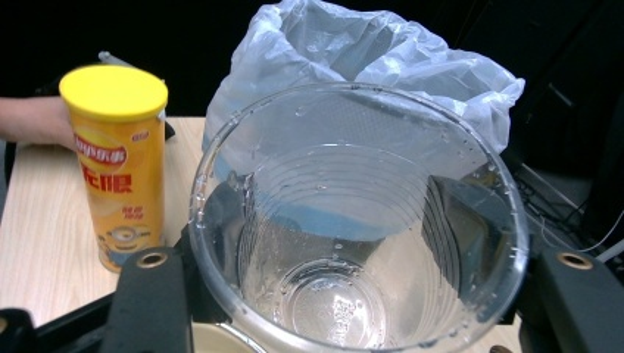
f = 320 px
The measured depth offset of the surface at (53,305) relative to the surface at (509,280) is 23.8 cm.
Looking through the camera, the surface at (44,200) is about 38.5 cm away.
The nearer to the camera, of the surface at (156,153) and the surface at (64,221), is the surface at (156,153).
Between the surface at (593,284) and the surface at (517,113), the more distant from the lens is the surface at (517,113).
